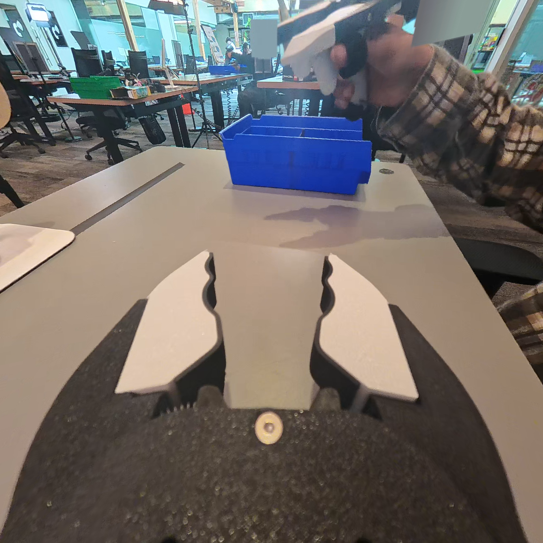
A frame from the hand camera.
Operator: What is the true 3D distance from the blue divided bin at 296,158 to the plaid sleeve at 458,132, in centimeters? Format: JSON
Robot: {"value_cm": 24}
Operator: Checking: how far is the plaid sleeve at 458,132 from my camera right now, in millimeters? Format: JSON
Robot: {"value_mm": 294}
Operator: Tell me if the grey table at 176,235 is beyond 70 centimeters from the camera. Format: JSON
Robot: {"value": false}
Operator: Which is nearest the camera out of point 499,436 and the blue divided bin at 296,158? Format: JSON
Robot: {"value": "point 499,436"}
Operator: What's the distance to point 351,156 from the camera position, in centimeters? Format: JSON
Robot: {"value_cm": 41}
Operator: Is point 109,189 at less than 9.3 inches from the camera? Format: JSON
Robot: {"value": false}
